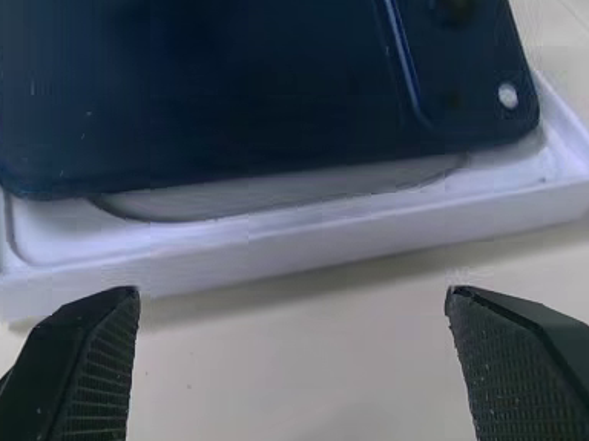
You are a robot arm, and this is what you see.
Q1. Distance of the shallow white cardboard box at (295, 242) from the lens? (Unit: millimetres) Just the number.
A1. 162

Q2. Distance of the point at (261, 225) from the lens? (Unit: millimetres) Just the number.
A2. 160

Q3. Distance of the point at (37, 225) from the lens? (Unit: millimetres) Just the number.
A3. 156

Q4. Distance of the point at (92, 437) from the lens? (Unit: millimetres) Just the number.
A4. 68

